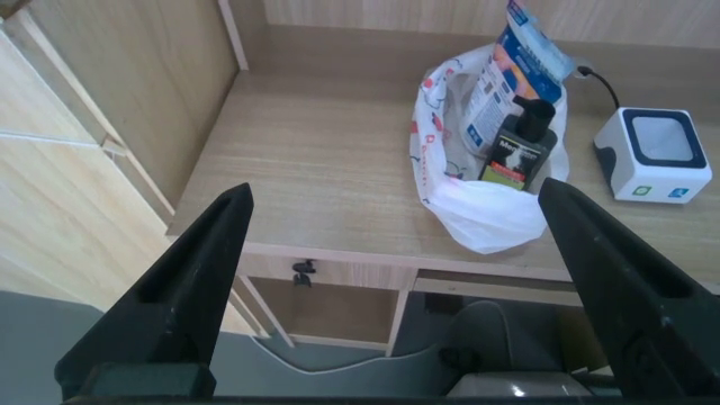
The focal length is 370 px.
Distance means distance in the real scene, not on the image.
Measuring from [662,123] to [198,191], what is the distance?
1.997 feet

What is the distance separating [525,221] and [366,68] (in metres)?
0.386

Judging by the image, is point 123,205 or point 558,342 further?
point 558,342

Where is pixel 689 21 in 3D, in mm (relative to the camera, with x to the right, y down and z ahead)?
(570, -332, 643)

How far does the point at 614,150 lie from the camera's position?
1.613ft

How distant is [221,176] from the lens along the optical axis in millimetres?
507

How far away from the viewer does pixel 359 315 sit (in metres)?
1.006

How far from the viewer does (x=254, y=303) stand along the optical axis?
0.903 m

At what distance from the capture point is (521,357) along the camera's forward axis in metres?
1.052

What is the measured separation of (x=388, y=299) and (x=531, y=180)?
2.137 ft

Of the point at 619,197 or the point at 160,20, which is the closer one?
the point at 160,20

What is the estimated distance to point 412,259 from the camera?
1.463ft

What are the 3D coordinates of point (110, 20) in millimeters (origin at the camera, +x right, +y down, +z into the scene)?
(-247, -193, 372)

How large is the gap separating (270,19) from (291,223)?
1.466ft

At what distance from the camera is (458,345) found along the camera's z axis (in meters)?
1.069

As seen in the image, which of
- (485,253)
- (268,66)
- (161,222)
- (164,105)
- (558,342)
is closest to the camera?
(485,253)

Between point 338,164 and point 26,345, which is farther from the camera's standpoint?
point 26,345

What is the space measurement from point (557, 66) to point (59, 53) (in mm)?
470

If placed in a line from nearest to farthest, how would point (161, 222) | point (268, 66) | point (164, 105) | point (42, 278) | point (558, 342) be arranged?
point (164, 105)
point (161, 222)
point (268, 66)
point (42, 278)
point (558, 342)

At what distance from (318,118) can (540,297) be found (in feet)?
1.381

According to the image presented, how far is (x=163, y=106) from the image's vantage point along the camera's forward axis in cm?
47.1

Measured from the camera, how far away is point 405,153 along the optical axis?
534mm

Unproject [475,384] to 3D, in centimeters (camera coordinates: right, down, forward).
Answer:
(31.3, 45.5, 100.5)
